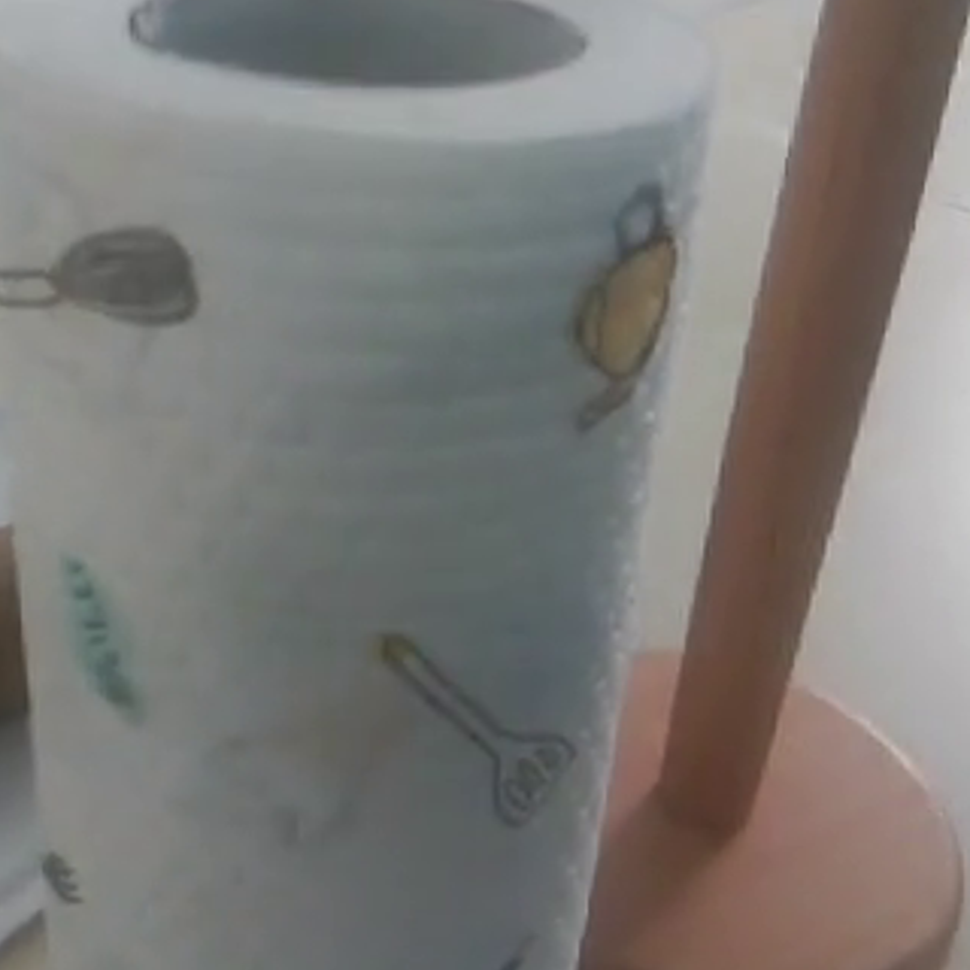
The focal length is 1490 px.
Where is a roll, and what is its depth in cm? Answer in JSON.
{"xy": [341, 216], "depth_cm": 13.6}
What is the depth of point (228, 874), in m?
0.18
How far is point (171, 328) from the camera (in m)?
0.14
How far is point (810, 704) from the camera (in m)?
0.41
